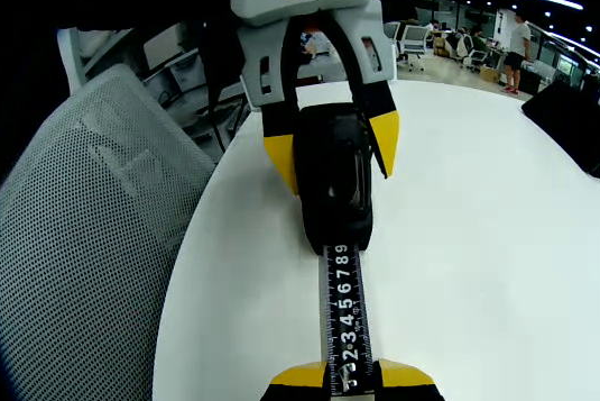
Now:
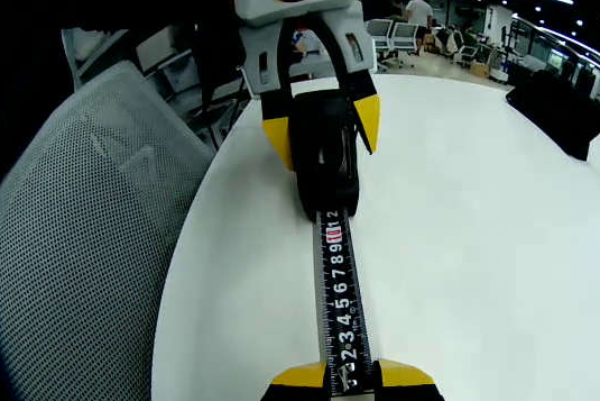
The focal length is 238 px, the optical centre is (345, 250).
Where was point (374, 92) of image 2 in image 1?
[392, 108]
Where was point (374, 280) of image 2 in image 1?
[385, 316]
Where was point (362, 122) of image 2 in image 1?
[378, 143]
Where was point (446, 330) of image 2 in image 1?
[459, 371]
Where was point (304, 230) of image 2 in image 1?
[311, 256]
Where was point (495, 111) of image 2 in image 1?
[510, 122]
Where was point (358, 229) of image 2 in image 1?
[369, 257]
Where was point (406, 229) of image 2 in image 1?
[421, 258]
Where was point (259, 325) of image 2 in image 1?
[261, 360]
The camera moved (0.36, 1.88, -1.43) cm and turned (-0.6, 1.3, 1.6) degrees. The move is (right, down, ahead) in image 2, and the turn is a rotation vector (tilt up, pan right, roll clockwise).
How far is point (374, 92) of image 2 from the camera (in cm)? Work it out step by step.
Match in image 1: (392, 108)
Lens distortion: too large to triangulate
Depth ≈ 14.8 cm
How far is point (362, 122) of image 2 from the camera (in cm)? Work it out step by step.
Match in image 1: (378, 143)
Lens distortion: too large to triangulate
Depth ≈ 16.2 cm
